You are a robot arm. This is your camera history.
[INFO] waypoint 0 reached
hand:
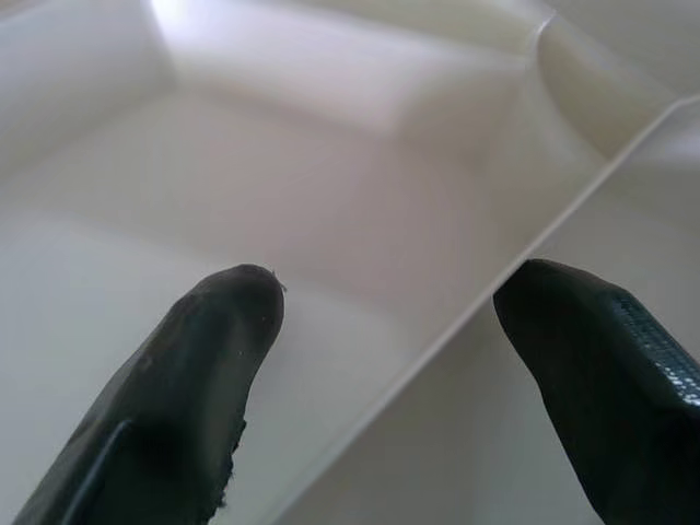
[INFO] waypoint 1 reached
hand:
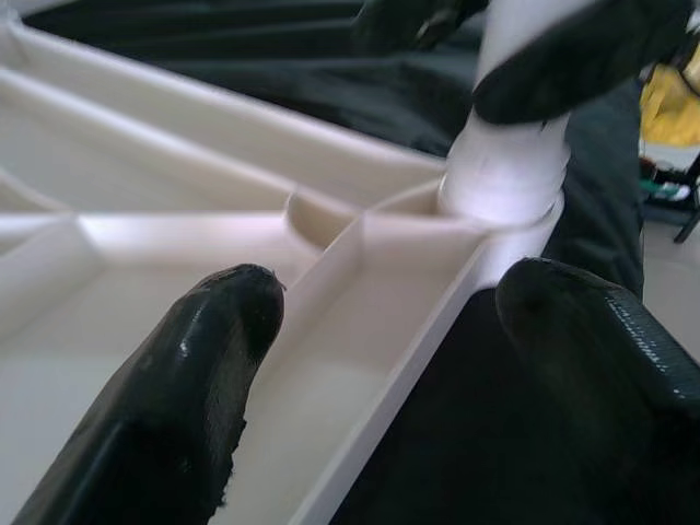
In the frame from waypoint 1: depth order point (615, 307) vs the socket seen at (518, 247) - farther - The socket seen at (518, 247)
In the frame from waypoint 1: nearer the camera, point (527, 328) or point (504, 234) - Point (527, 328)
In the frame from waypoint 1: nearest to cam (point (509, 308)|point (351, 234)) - Point (509, 308)
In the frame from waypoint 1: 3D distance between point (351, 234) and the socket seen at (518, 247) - 8 cm
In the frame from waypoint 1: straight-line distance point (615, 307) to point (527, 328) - 2 cm
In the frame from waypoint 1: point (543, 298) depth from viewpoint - 8 cm
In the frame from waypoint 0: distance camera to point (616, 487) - 6 cm
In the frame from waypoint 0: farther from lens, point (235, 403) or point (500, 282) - Point (500, 282)
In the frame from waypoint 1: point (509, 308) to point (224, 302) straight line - 6 cm
